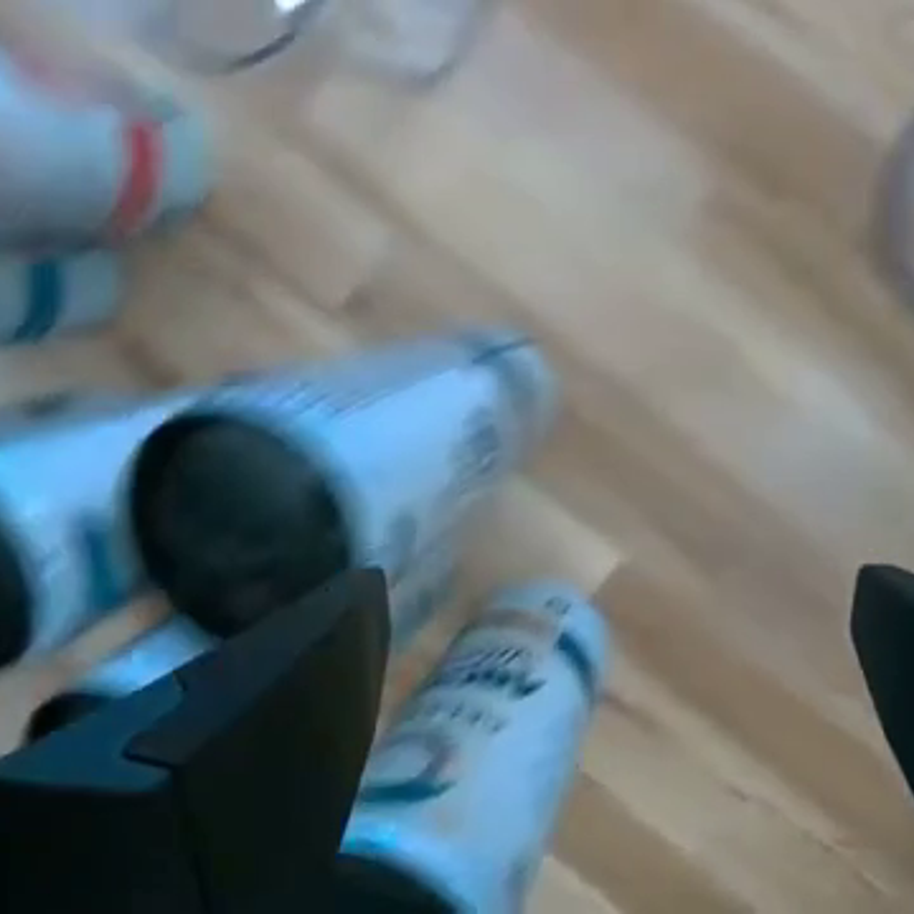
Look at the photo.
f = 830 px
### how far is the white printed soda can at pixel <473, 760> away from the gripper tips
12.4 centimeters in a straight line.

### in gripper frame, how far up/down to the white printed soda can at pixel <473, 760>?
Move 9.3 centimeters down.

